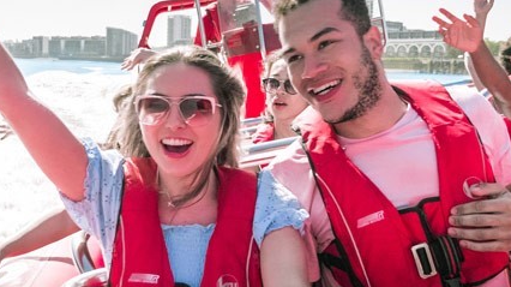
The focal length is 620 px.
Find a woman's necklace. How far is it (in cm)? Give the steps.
Position in the image: (188, 202)
Opposite edges: (162, 195), (206, 192)
Size in the image = √((206 - 162)² + (195 - 192)²) = 44 px
Actual size ≈ 8.9 cm
Distance = focal length · actual size / size in the image = 620 · 8.9 / 44 = 125.4 cm
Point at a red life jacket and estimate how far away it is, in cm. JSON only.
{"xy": [406, 232], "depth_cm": 120.7}
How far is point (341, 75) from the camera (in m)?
1.286
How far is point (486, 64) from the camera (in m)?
1.626
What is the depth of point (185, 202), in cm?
124.1
